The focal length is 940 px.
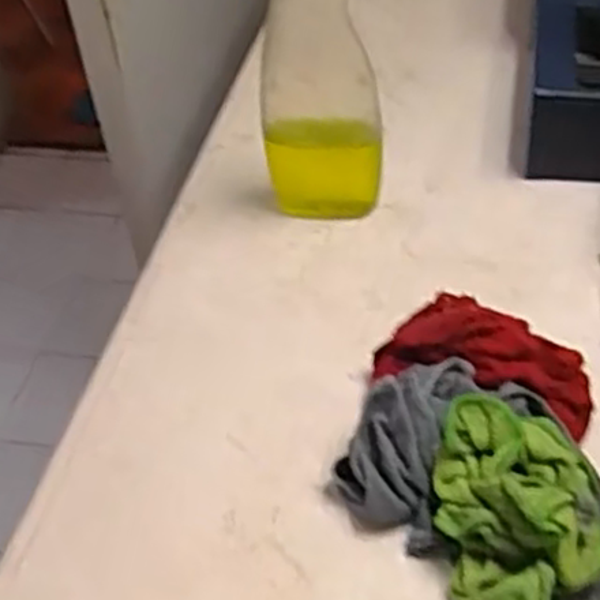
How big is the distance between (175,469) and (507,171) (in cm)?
38.7

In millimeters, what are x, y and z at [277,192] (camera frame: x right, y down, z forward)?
(-18, -87, 768)

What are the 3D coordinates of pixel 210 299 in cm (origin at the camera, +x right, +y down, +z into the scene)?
(-6.5, -0.1, 69.9)

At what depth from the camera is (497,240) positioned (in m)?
0.711

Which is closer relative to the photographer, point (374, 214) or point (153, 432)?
point (153, 432)

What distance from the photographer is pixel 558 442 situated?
1.695 ft

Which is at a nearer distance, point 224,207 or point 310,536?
point 310,536

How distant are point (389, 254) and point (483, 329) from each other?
0.146m

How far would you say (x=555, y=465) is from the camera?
504 millimetres

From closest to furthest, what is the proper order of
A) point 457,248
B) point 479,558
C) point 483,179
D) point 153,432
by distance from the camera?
1. point 479,558
2. point 153,432
3. point 457,248
4. point 483,179

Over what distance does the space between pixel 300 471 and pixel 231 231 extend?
9.56 inches

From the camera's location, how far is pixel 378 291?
2.254ft

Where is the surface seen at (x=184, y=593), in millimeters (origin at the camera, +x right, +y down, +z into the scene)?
(-63, 162, 534)

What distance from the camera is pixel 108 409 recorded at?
64.2 cm

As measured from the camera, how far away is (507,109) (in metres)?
0.860

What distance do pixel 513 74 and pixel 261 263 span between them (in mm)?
359

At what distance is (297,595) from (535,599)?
12.7 centimetres

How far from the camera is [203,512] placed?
22.34 inches

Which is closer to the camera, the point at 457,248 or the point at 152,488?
the point at 152,488

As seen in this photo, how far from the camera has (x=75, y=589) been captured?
0.546 meters

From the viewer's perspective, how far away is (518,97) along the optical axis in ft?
2.843

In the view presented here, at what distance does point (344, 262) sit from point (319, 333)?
2.77 inches

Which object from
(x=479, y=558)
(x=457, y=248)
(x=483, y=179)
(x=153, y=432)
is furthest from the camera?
(x=483, y=179)
